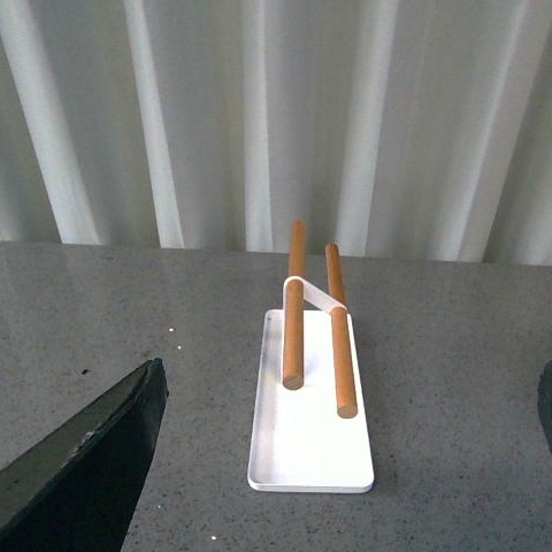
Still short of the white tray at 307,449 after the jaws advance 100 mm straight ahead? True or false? true
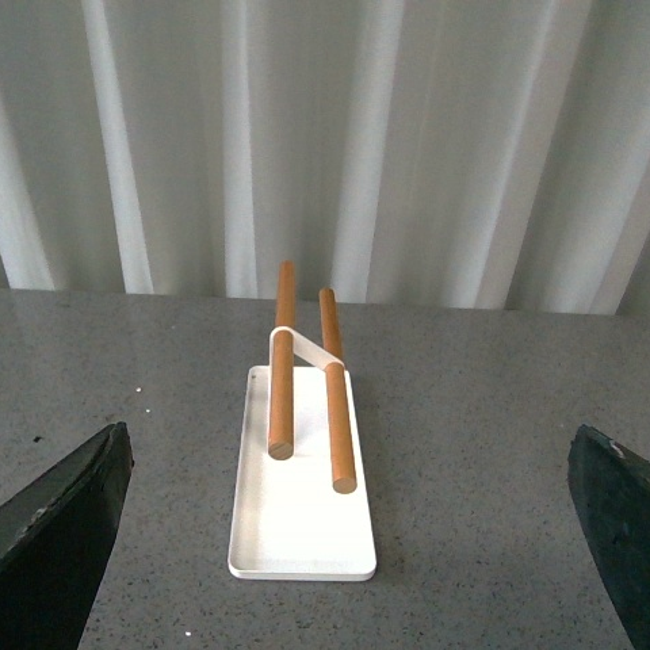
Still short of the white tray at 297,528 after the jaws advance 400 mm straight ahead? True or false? false
